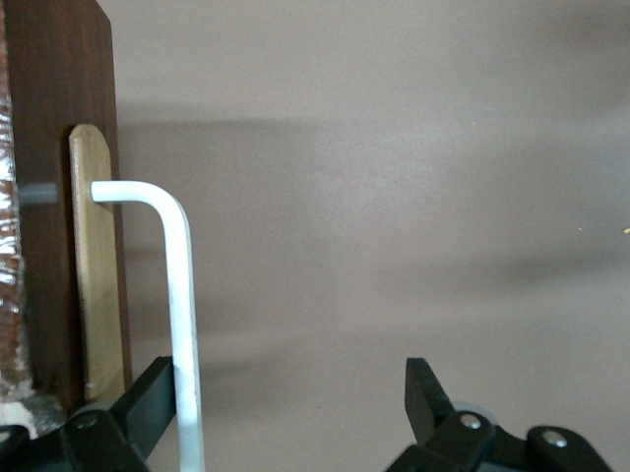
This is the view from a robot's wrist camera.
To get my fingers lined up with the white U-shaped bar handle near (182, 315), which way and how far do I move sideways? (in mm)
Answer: left by 38 mm
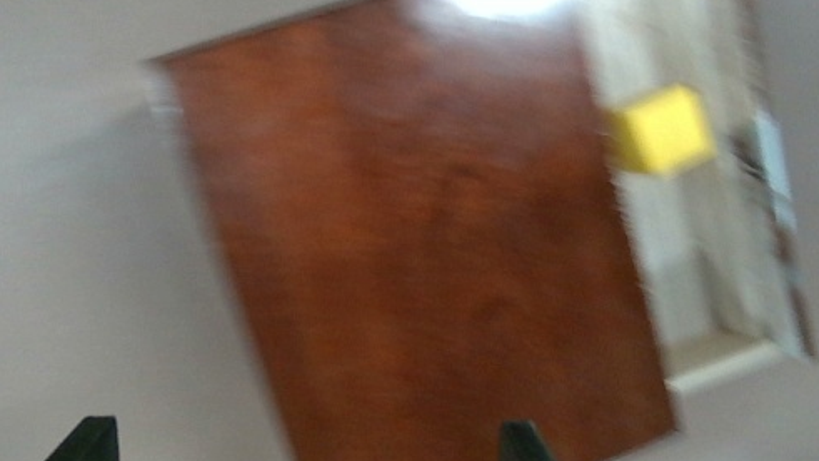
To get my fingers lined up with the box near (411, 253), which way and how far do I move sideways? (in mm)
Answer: right by 48 mm
